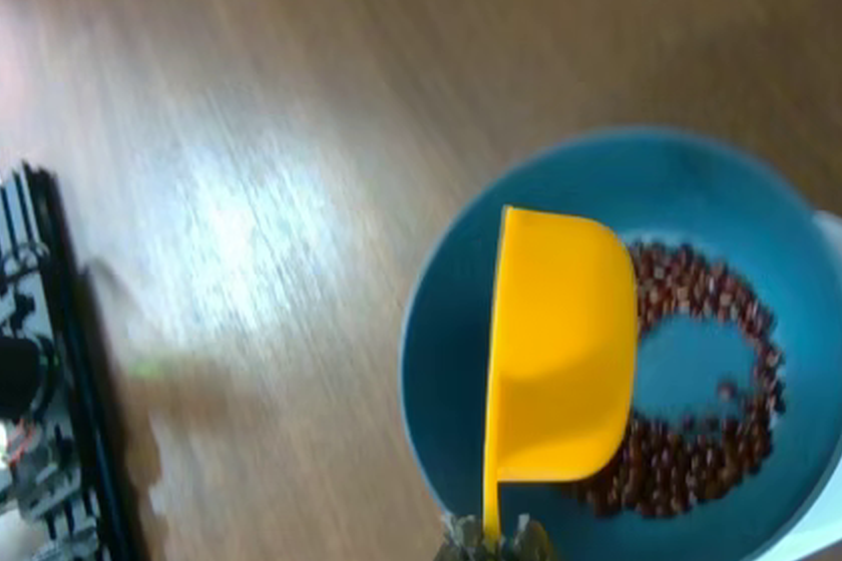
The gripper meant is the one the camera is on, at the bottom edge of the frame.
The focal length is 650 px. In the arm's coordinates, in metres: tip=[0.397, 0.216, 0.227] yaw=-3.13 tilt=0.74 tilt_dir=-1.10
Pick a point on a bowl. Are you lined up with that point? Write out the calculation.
Bowl: at (662, 183)
Spot straight below the gripper: (682, 493)
Gap right in the image ≈ 0.002 m
Gap up in the image ≈ 0.123 m
Image right, in the arm's axes = (cos(yaw), sin(yaw)) = (cos(-3.13), sin(-3.13)) = (-1.000, -0.012)
Image up, in the arm's axes = (-sin(yaw), cos(yaw)) = (0.012, -1.000)
Move = gap right × image right + gap up × image up = 0.002 × (-1.000, -0.012) + 0.123 × (0.012, -1.000) = (-0.001, -0.123) m
New position = tip + move = (0.397, 0.216) + (-0.001, -0.123) = (0.396, 0.093) m
Distance to move = √((-0.001)² + (-0.123)²) = 0.123 m
Lined up (within 0.02 m)? 0.123 ≥ 0.02, so no
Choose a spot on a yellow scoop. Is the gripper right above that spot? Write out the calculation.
Yellow scoop: at (564, 317)
Spot straight below the gripper: (682, 493)
Gap right in the image ≈ -0.003 m
Gap up in the image ≈ 0.042 m
Image right, in the arm's axes = (cos(yaw), sin(yaw)) = (cos(-3.13), sin(-3.13)) = (-1.000, -0.012)
Image up, in the arm's axes = (-sin(yaw), cos(yaw)) = (0.012, -1.000)
Move = gap right × image right + gap up × image up = -0.003 × (-1.000, -0.012) + 0.042 × (0.012, -1.000) = (0.004, -0.042) m
New position = tip + move = (0.397, 0.216) + (0.004, -0.042) = (0.401, 0.174) m
Distance to move = √(0.004² + (-0.042)²) = 0.042 m
Lined up (within 0.02 m)? 0.042 ≥ 0.02, so no
